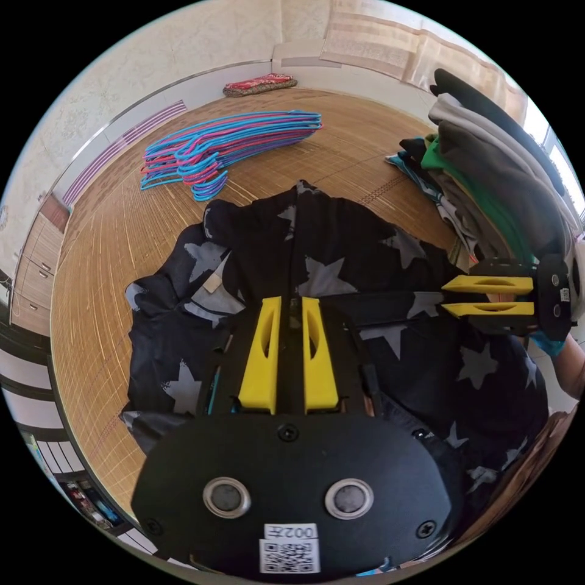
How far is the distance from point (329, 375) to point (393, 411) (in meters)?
0.163

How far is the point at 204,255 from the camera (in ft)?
0.752

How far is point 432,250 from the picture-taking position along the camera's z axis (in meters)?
0.218

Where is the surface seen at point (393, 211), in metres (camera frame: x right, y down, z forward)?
(0.194, -0.169, 0.278)

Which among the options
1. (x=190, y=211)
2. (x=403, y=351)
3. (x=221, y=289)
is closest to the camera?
(x=403, y=351)

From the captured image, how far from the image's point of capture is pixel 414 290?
0.201 metres

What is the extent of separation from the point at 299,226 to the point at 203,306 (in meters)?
0.173

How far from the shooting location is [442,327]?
0.612 ft

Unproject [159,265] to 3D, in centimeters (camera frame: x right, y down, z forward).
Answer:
(-24.2, -5.7, 24.7)

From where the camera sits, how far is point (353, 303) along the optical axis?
0.650 ft

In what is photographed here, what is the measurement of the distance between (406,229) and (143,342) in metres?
0.474

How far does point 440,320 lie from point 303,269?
0.207 meters

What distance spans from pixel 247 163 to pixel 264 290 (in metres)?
0.363

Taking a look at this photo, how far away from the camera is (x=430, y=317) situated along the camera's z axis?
19.1cm

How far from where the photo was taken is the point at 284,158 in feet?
1.131

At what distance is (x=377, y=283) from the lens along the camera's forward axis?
0.209m

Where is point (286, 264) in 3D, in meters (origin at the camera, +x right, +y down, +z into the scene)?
(-0.010, -0.042, 0.216)

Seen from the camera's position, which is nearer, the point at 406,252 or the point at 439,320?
the point at 439,320

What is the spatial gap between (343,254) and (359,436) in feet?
0.705

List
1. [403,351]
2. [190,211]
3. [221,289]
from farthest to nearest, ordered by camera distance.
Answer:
[190,211]
[221,289]
[403,351]

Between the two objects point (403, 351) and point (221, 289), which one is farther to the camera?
point (221, 289)

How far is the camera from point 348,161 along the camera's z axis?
0.340 m

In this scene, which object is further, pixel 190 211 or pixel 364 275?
pixel 190 211
